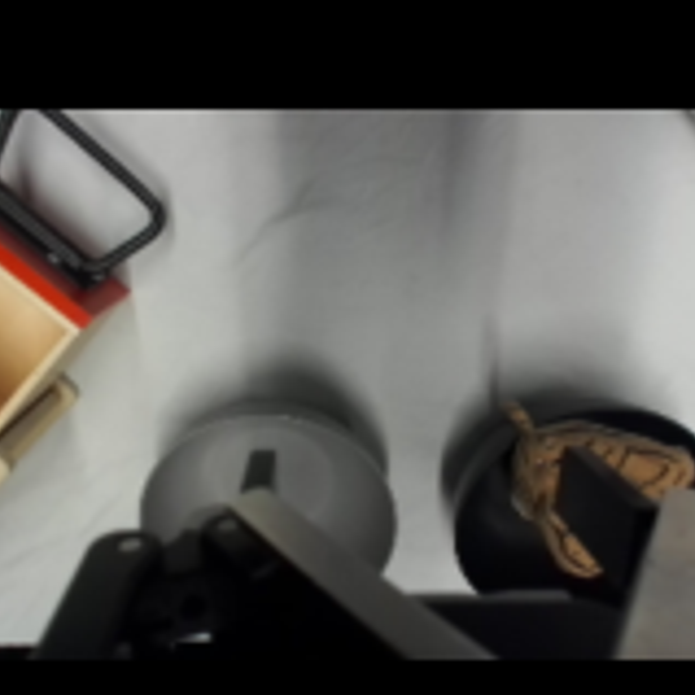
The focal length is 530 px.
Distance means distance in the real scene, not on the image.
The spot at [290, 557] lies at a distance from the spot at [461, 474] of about 34.9 cm.
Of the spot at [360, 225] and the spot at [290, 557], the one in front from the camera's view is the spot at [290, 557].
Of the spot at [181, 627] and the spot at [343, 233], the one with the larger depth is the spot at [343, 233].
